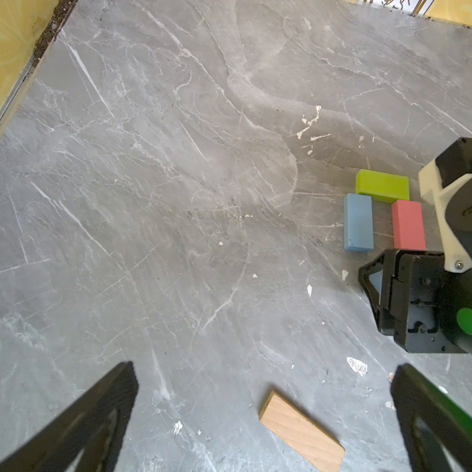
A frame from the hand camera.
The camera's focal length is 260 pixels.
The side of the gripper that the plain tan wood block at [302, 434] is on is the right.
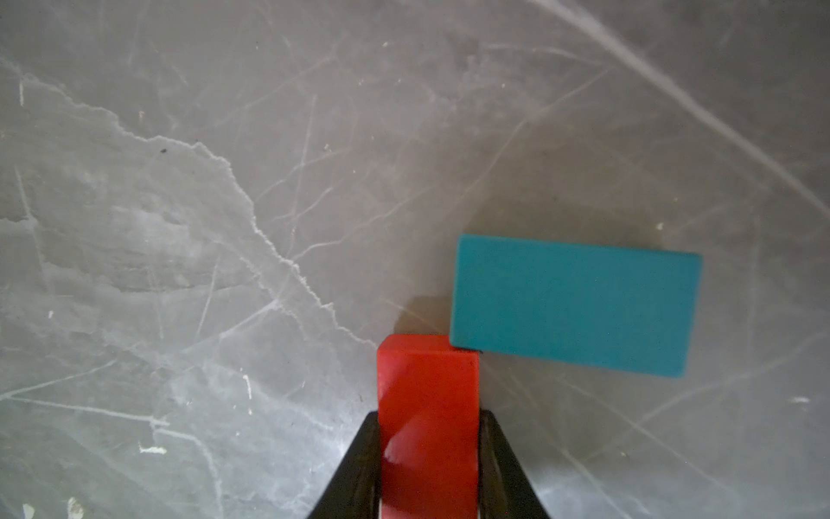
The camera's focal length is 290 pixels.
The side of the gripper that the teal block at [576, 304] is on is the right.
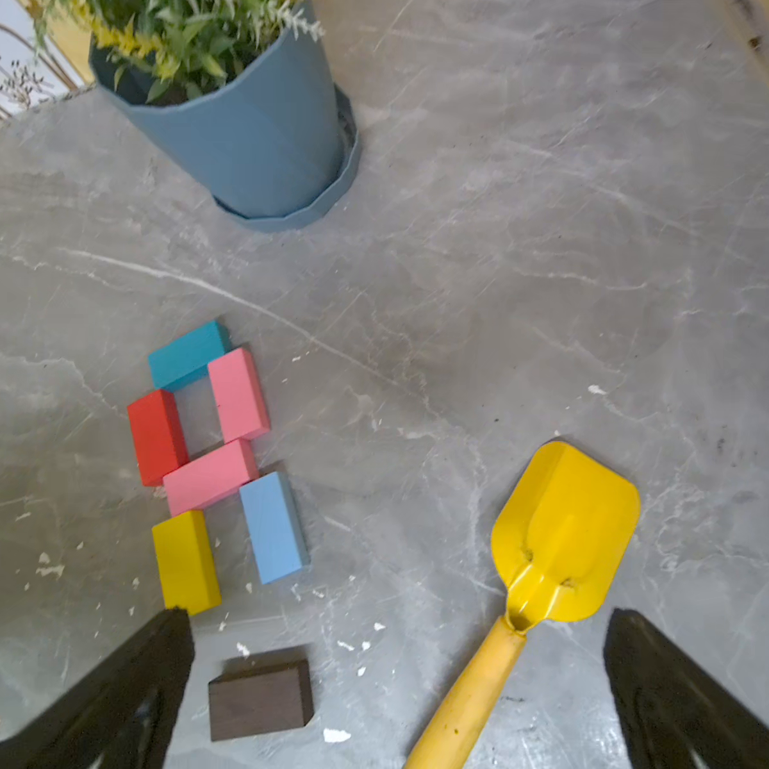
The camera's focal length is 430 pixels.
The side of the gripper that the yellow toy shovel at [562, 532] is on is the right.
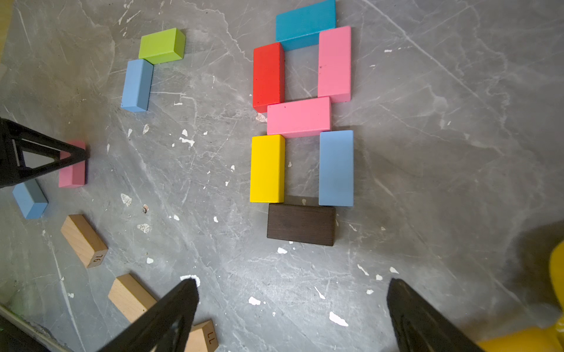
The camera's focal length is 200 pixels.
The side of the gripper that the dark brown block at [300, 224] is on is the right.
